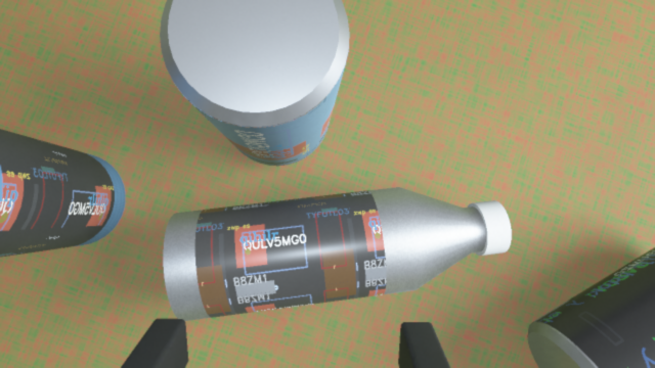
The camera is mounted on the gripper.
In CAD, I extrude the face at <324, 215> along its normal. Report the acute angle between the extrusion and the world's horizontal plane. 51 deg.
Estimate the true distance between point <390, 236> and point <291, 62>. 0.101 m.
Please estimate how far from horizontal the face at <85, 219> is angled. 90 deg.
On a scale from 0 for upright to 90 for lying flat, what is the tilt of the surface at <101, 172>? 0 deg.
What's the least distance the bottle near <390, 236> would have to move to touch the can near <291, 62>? 0.023 m.
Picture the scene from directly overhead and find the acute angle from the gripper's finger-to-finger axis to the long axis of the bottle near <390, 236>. 8 deg.
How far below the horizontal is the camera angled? 85 deg.
